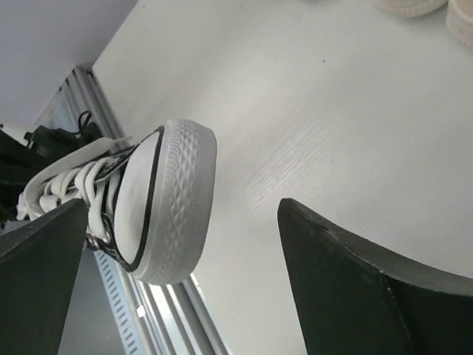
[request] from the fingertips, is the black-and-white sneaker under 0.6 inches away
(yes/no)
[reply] no
